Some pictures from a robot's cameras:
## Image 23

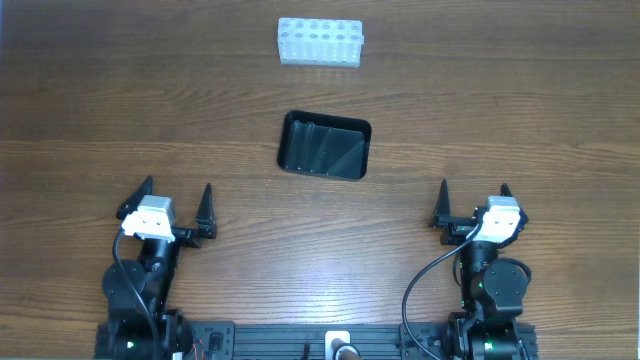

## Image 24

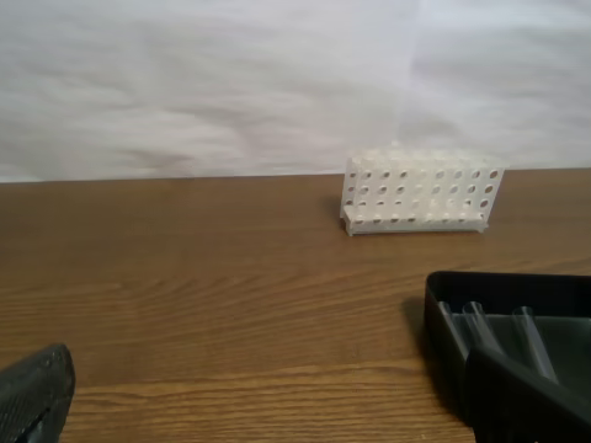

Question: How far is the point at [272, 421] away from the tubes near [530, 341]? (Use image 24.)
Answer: Around 0.234 meters

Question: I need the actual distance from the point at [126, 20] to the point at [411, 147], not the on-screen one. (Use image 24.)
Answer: Around 0.464 meters

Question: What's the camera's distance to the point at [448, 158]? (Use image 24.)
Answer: Around 0.492 meters

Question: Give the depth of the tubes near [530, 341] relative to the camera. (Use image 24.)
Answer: Around 0.356 meters

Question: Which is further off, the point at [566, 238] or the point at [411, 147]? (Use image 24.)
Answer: The point at [411, 147]

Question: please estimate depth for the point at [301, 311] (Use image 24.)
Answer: Around 0.374 meters

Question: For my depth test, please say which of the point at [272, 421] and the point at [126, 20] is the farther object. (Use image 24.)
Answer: The point at [126, 20]

